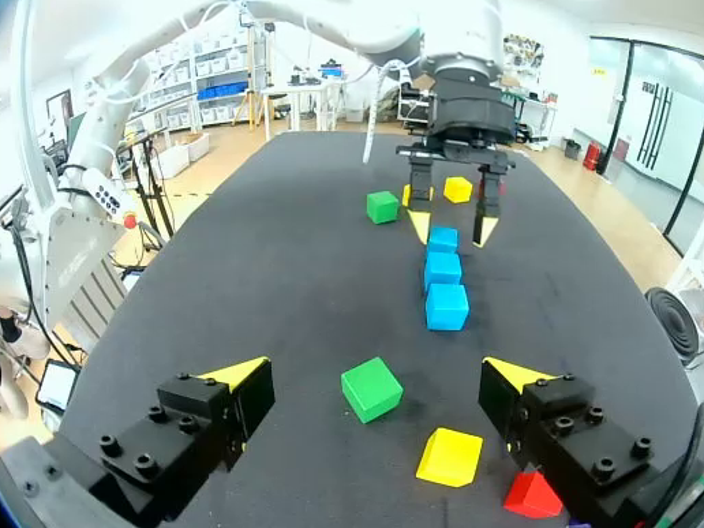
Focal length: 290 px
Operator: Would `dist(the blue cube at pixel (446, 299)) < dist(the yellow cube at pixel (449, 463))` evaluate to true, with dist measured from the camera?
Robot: No.
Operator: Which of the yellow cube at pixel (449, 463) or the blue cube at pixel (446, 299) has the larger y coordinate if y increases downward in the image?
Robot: The yellow cube.
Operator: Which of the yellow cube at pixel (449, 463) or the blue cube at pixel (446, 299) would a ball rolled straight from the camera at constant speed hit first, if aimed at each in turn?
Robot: The yellow cube.
